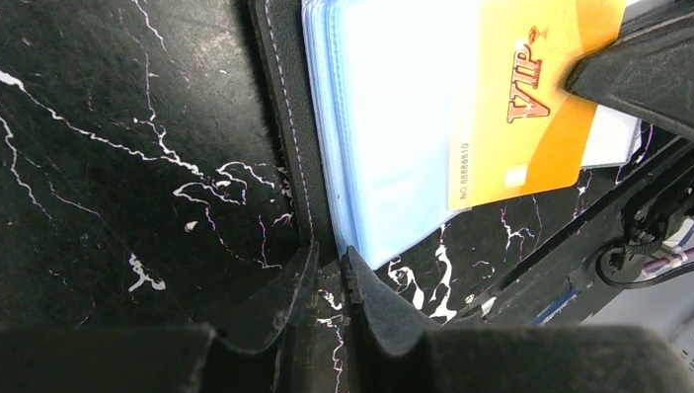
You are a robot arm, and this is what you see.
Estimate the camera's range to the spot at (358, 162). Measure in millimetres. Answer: 128 millimetres.
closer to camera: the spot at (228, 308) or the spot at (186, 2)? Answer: The spot at (186, 2).
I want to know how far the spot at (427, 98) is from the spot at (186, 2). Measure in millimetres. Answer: 73 millimetres.
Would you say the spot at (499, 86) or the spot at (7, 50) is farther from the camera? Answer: The spot at (499, 86).
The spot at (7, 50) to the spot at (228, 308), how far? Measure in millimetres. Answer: 94 millimetres.
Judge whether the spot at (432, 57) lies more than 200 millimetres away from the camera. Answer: No.
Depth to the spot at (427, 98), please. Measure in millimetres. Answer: 132 millimetres.
